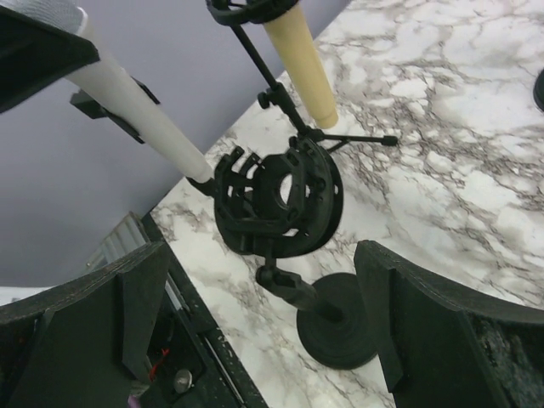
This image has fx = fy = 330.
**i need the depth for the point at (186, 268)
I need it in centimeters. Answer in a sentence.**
From where the picture was taken, the point at (186, 268) is about 55.5 cm away.

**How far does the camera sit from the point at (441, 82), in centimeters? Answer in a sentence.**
From the viewpoint of this photo, the point at (441, 82) is 48.7 cm away.

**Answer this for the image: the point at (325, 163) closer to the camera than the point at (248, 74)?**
yes

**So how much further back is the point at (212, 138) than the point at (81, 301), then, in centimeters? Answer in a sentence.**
The depth offset of the point at (212, 138) relative to the point at (81, 301) is 63.5 cm.

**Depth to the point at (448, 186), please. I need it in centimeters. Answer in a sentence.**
The depth of the point at (448, 186) is 41.0 cm.

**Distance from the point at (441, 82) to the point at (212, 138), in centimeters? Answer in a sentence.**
A string stretched from the point at (212, 138) to the point at (441, 82) would measure 44.5 cm.

